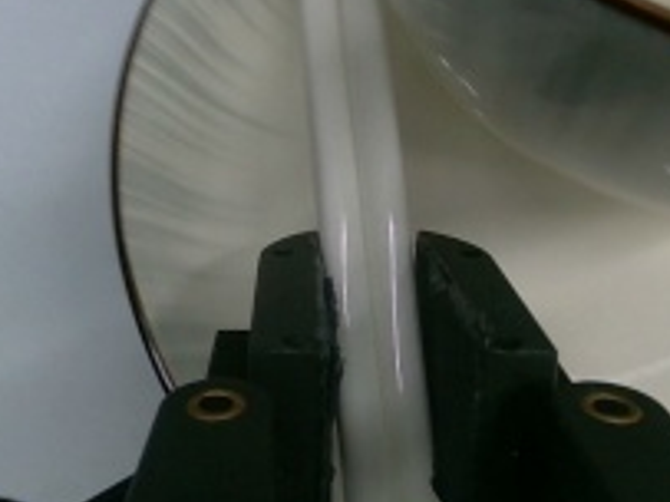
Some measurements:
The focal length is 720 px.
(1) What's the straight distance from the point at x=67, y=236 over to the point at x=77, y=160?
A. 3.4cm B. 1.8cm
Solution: B
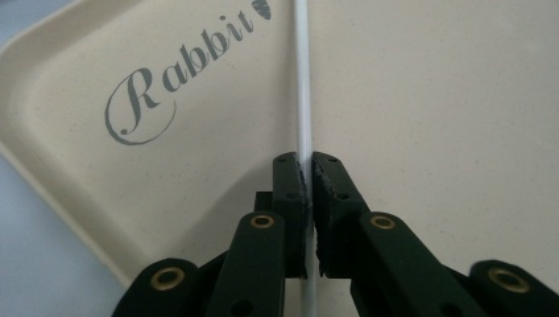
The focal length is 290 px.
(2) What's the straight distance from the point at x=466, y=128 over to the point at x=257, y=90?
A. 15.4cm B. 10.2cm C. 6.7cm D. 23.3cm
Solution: B
